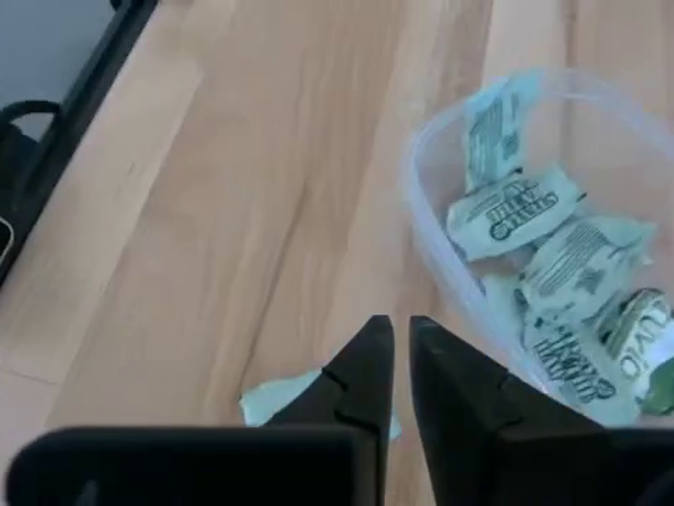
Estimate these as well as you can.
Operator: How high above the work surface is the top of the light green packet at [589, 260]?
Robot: 0.6 inches
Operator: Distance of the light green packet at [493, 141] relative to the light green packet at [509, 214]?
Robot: 1.3 inches
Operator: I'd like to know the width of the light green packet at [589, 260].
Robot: 1.3 inches
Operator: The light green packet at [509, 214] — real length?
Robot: 2.2 inches
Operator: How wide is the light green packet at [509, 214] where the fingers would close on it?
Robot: 1.1 inches
